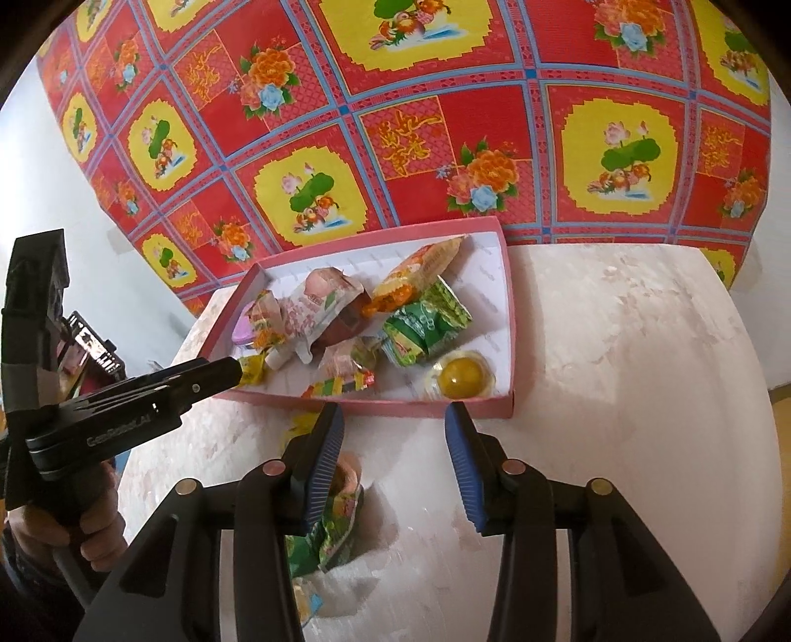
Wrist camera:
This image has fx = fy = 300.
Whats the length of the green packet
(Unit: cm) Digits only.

6

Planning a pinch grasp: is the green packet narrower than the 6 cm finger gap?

Yes.

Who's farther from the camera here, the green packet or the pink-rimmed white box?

pink-rimmed white box

